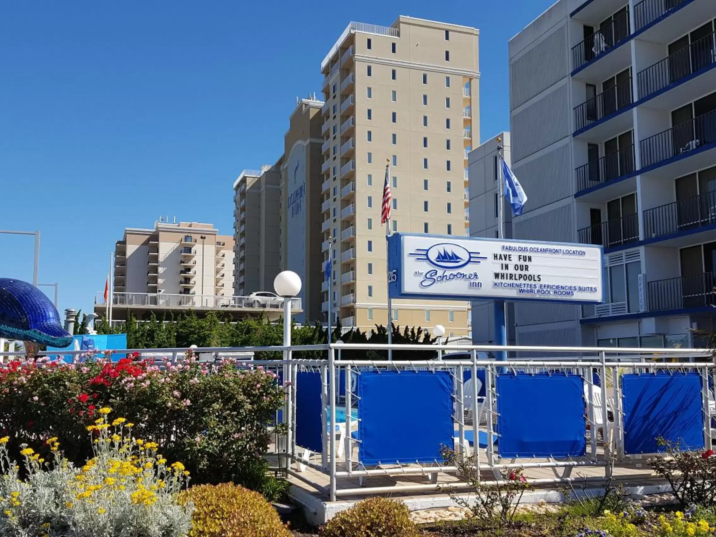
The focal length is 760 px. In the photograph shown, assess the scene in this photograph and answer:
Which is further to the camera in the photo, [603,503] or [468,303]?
[468,303]

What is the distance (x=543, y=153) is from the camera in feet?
117

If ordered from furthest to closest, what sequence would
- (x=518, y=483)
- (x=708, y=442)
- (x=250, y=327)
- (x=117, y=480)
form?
1. (x=250, y=327)
2. (x=708, y=442)
3. (x=518, y=483)
4. (x=117, y=480)

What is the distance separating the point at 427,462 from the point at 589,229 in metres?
24.9

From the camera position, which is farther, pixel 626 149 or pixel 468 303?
pixel 468 303

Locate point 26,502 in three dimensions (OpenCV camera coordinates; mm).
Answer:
(-3184, 2251, 7300)

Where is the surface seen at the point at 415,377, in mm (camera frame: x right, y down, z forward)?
(758, 1443, 10054)

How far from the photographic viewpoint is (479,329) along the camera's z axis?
146 feet

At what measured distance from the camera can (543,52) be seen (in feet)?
119

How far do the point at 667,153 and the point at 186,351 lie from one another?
24.0 metres

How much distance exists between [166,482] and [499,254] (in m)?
10.2

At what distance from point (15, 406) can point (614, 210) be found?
27.5m

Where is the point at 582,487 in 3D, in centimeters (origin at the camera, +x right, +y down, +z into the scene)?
(311, 303, 1050)

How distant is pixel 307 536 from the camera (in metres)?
8.79

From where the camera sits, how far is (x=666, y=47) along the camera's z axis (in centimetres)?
3058

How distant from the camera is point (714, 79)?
27205mm

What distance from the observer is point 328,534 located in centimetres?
814

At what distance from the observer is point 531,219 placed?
3637cm

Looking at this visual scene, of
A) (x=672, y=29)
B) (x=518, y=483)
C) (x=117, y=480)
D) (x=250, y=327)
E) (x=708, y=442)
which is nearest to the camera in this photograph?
(x=117, y=480)

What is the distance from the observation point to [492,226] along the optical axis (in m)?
43.7

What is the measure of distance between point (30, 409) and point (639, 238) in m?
24.8

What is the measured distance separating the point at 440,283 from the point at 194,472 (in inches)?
287

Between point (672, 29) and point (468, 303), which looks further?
point (468, 303)
